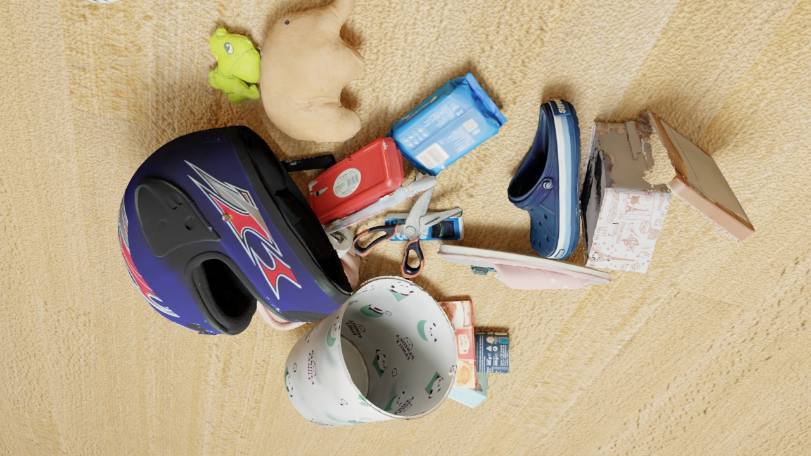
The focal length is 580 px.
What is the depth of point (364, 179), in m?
0.811
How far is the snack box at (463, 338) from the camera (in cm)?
103.3
